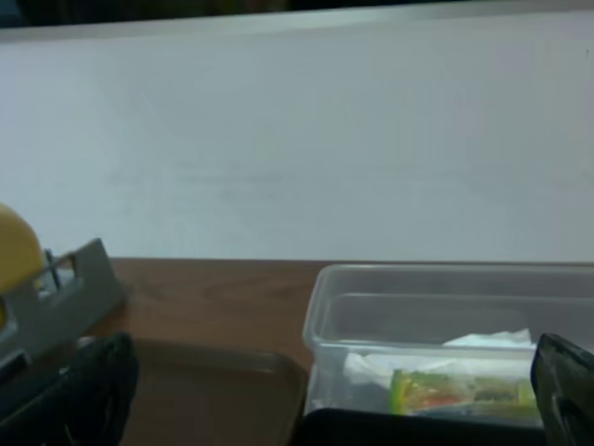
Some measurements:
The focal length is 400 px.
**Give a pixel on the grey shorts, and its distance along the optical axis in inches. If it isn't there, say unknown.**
unknown

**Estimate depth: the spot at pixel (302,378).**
around 15.7 inches

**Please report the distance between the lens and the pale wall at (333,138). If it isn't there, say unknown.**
around 23.6 inches

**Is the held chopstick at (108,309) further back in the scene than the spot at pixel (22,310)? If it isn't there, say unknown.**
unknown

